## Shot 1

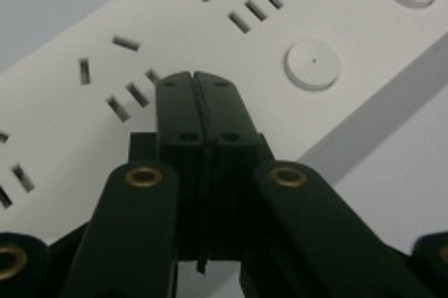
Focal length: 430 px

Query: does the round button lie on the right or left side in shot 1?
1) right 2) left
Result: 1
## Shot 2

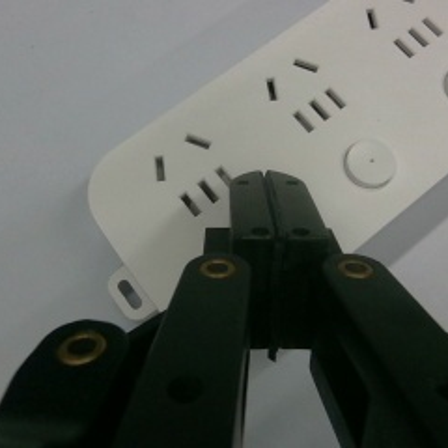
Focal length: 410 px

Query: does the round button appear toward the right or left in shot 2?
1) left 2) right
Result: 2
